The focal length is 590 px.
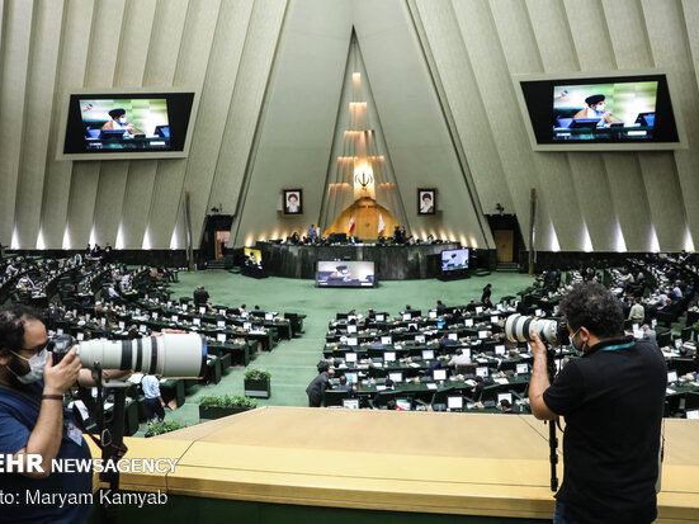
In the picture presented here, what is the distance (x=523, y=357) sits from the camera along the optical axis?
34.9ft

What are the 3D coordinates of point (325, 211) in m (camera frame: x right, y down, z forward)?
(-1.19, -2.49, 28.85)

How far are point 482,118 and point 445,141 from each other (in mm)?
1753

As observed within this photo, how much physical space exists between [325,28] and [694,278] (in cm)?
1694

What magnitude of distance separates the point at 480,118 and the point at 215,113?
10969 millimetres

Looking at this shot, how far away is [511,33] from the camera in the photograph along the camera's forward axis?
22.0 m

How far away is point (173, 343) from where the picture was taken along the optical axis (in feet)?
6.84

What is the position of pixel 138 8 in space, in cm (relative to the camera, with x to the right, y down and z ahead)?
(-831, -1001, 2300)

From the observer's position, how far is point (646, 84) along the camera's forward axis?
20.4 meters

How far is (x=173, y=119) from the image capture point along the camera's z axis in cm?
2377

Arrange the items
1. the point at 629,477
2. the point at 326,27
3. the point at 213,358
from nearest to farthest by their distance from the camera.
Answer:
the point at 629,477, the point at 213,358, the point at 326,27

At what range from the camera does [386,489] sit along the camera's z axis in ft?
6.37

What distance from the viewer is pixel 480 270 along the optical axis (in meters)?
25.6

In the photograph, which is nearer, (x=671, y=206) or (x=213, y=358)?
(x=213, y=358)

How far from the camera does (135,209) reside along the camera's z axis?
86.6 ft

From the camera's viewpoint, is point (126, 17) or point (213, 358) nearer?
point (213, 358)

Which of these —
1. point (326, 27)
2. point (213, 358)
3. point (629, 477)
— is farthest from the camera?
point (326, 27)

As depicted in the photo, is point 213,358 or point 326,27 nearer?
point 213,358

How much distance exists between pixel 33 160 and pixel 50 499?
1059 inches

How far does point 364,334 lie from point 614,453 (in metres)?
11.7

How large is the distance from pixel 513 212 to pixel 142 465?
2472 centimetres

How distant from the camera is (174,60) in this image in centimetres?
2372

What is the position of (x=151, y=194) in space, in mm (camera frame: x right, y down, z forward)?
(-8827, -2998, 26005)
